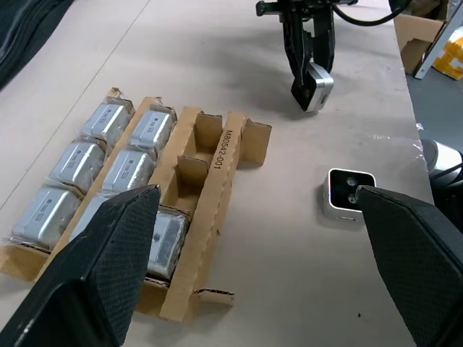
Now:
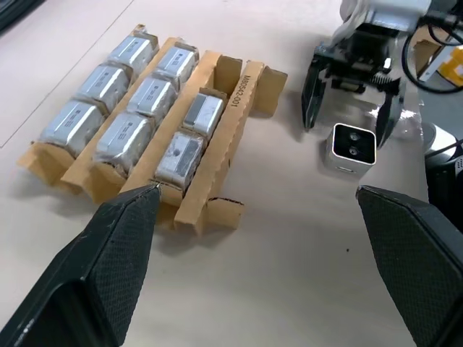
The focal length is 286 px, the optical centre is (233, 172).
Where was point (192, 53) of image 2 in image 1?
[168, 115]
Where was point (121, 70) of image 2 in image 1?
[94, 145]
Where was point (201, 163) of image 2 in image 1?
[185, 243]
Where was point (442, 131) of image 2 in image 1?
[444, 147]
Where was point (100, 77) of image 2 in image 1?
[72, 157]
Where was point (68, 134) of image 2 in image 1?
[39, 230]
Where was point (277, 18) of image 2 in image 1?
[257, 54]
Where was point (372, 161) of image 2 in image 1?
hidden
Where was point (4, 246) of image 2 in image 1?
out of view
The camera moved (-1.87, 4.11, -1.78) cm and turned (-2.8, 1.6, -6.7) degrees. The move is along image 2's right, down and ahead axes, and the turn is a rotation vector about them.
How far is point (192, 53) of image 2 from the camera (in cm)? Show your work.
In image 1: (168, 115)
Lens distortion: small
Corrected for the turn = (168, 115) rotated by (2.8, -1.6, 6.7) degrees = (167, 92)
Shift in y = 92 − 53 = 39 px
Pixels from centre = 92 − 172 = -80 px
Depth = (focal length × move down − pixels from centre × move ahead) / shift = (286 × 4.11 − (-80) × (-1.78)) / 39 = (1175.46 − 142.4) / 39 = 1033.06 / 39 = 26.5 cm
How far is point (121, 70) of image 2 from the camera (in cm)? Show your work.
In image 1: (94, 145)
Lens distortion: small
Corrected for the turn = (94, 145) rotated by (2.8, -1.6, 6.7) degrees = (88, 113)
Shift in y = 113 − 70 = 43 px
Pixels from centre = 113 − 172 = -59 px
Depth = (focal length × move down − pixels from centre × move ahead) / shift = (286 × 4.11 − (-59) × (-1.78)) / 43 = (1175.46 − 105.02) / 43 = 1070.44 / 43 = 24.9 cm
